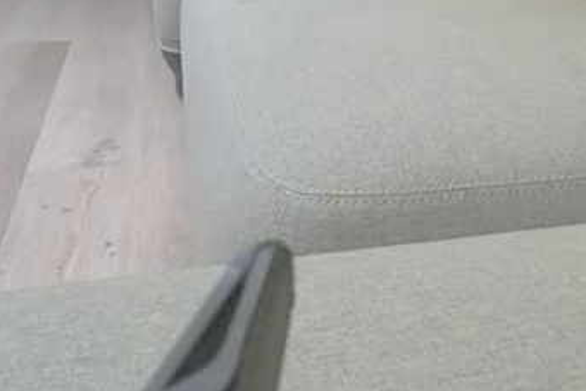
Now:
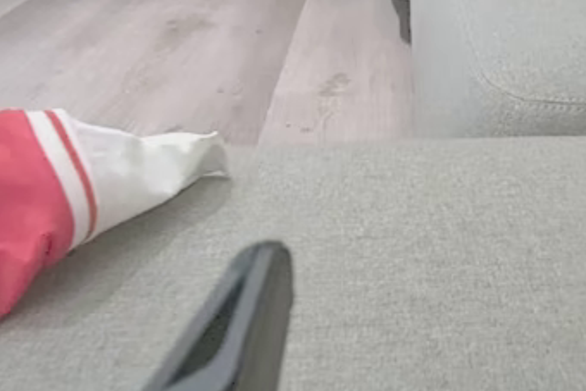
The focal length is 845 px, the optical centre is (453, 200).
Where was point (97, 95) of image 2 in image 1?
out of view
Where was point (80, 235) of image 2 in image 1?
out of view
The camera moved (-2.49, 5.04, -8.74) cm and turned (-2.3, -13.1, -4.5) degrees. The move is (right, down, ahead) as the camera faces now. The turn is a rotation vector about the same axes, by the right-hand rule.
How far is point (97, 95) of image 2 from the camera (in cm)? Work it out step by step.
In image 1: out of view, so can't triangulate
Depth by eye ≈ 155.8 cm
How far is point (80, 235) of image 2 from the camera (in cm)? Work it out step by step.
In image 1: out of view, so can't triangulate
Depth by eye ≈ 31.1 cm
